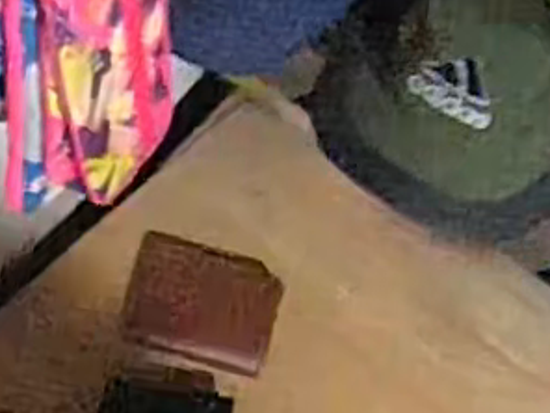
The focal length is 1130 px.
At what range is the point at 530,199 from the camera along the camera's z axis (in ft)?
2.38

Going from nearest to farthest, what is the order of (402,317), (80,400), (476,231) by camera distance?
(476,231) < (80,400) < (402,317)

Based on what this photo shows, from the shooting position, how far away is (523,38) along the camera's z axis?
2.339ft

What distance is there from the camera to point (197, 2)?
796mm

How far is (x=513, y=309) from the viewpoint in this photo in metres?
0.99

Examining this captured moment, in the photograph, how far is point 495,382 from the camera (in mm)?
974

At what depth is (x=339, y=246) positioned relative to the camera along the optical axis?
3.308ft

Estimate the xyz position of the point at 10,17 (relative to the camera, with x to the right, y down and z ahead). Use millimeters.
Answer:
(-131, -93, 551)

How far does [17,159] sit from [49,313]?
0.34 metres

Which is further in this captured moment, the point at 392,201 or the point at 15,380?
the point at 15,380

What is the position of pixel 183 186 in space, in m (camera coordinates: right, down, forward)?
(-0.082, -0.017, 1.001)

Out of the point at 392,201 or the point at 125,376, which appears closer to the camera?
the point at 392,201

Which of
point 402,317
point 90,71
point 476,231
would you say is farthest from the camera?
point 402,317

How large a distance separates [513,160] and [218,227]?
1.116 ft

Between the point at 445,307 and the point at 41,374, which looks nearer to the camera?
the point at 41,374

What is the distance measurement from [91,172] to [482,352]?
49.0cm

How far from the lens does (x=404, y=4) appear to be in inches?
29.47

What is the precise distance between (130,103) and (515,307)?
49.8 centimetres

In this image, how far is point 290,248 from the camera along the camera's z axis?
100.4 centimetres

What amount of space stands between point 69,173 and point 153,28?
0.09 m

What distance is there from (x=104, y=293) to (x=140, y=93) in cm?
35.7

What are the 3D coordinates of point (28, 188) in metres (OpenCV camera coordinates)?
(-0.136, -0.010, 0.621)

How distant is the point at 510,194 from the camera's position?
2.406 ft
